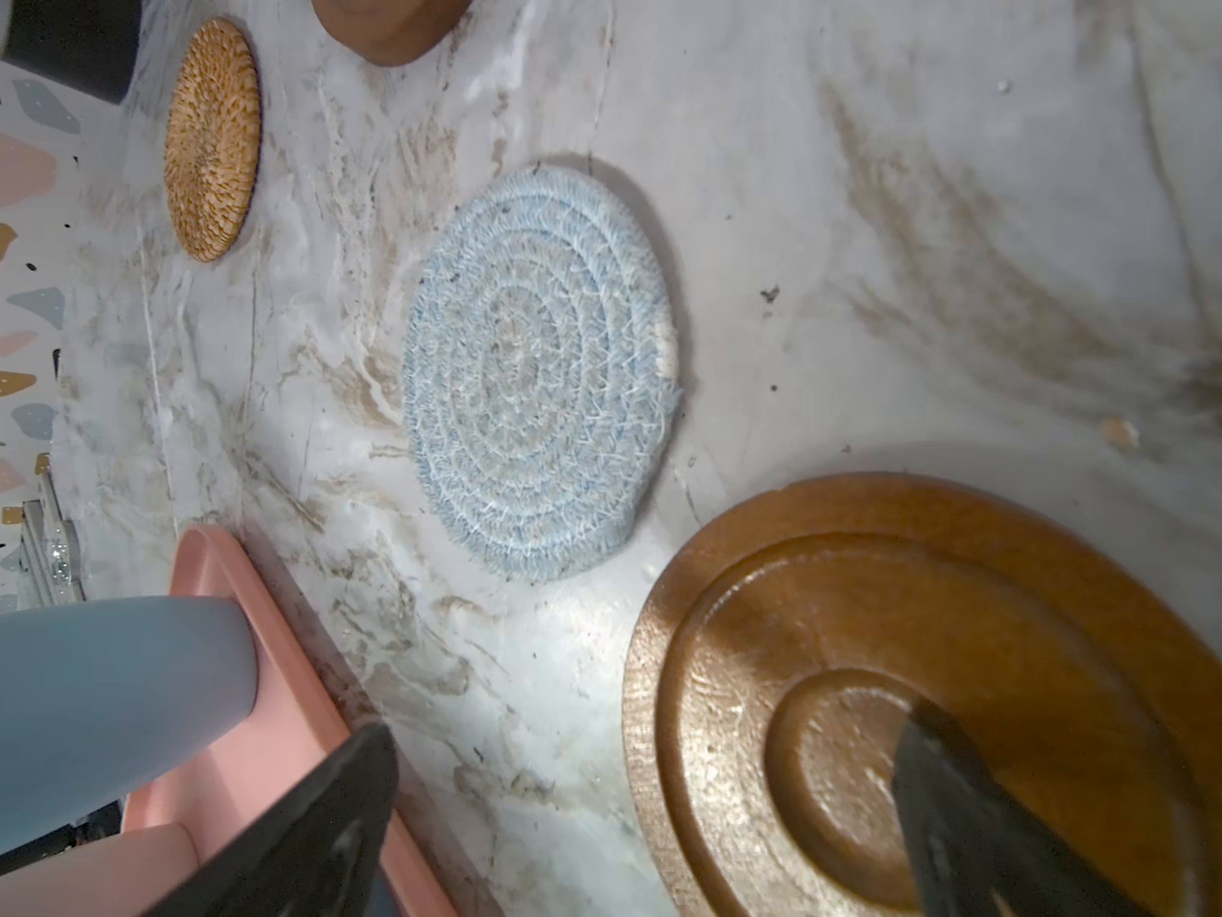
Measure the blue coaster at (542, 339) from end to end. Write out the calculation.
Physical span ≈ 10.4 cm
Opposite edges: (528, 171), (552, 579)
Span in pixels = √((552 - 528)² + (579 - 171)²) = 409 px
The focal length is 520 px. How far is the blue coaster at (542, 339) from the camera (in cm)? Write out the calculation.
Depth = focal length × physical span / span in pixels = 520 × 10.4 / 409 = 13.2 cm
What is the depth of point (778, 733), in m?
0.11
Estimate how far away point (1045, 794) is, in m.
0.08
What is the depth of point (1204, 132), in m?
0.08
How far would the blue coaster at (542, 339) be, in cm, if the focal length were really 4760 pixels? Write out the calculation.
Depth = focal length × physical span / span in pixels = 4760 × 10.4 / 409 = 121.0 cm
